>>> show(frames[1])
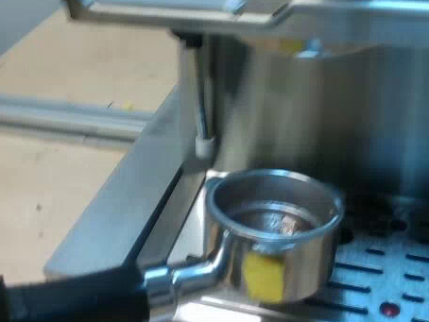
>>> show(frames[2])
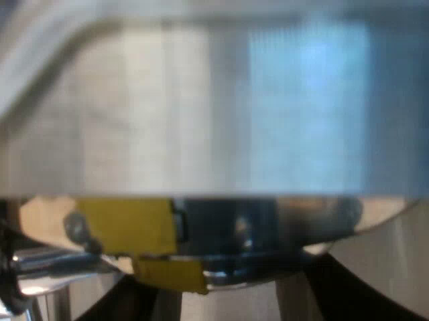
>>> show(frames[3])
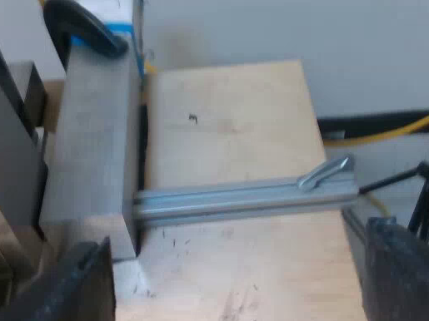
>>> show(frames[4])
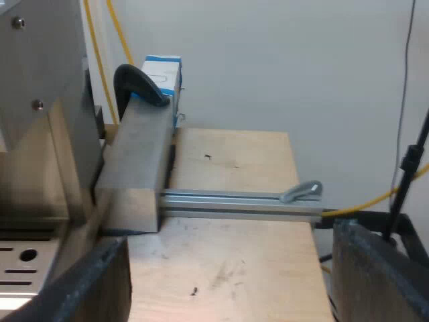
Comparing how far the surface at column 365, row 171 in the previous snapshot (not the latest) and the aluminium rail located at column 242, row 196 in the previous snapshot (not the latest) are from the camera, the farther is the surface at column 365, row 171 in the previous snapshot (not the latest).
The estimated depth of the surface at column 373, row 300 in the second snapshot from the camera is 7.2 centimetres.
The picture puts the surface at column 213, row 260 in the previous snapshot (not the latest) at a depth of 53.0 centimetres.
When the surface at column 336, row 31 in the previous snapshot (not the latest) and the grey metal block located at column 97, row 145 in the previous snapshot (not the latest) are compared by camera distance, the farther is the surface at column 336, row 31 in the previous snapshot (not the latest).
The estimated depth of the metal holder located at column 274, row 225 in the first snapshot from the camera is 26.3 centimetres.
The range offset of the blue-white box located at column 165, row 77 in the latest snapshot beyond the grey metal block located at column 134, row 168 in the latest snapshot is 28.7 centimetres.
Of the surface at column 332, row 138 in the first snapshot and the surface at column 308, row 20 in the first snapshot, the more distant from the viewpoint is the surface at column 332, row 138 in the first snapshot.
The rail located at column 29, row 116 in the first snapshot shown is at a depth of 57.8 centimetres.
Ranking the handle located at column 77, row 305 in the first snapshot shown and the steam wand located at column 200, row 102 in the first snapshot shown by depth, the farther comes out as the steam wand.
